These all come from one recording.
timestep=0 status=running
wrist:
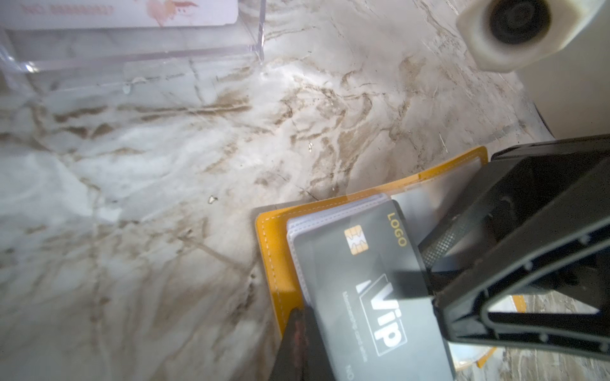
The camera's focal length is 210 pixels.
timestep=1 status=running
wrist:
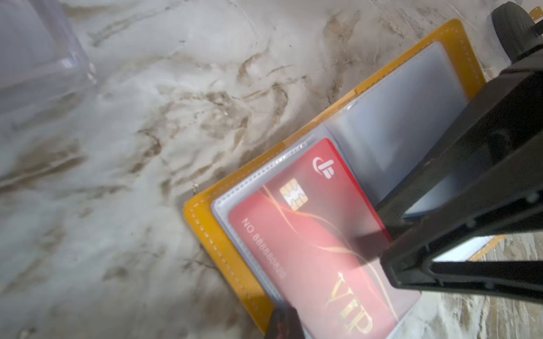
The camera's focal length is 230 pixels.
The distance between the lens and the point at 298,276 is 8.9 centimetres.
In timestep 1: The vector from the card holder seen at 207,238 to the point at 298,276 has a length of 3.8 centimetres.
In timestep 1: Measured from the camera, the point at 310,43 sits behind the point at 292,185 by 6.6 centimetres.
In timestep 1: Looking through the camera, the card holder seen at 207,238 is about 9.0 centimetres away.
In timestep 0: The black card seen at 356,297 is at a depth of 9.2 centimetres.
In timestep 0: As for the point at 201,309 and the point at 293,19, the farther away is the point at 293,19.
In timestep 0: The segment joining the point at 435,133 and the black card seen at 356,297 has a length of 17.3 centimetres.
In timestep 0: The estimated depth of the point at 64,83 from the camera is 8.5 centimetres.
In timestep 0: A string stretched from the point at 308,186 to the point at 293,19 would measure 11.7 centimetres.
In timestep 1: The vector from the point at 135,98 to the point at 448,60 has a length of 14.7 centimetres.
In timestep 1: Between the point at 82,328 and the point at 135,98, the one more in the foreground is the point at 82,328.
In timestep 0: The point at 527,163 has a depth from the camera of 10.2 centimetres.
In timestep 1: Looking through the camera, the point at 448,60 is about 11.6 centimetres away.
